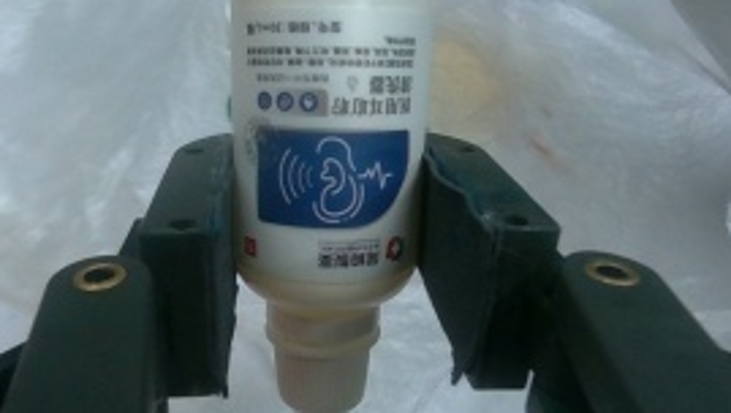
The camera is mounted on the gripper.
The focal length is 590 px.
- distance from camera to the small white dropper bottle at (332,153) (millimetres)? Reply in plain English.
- Roughly 92 millimeters from the viewpoint.
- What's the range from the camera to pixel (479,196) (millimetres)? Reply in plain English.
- About 87 millimeters.
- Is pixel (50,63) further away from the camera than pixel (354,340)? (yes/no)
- Yes
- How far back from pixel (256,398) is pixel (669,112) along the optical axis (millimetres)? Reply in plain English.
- Roughly 147 millimeters farther from the camera.
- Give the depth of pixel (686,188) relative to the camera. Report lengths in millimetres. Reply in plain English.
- I'd estimate 304 millimeters.
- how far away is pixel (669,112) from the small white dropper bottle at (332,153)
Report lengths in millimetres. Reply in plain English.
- My estimate is 305 millimeters.
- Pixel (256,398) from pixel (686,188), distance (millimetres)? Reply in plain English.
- It's about 230 millimeters.
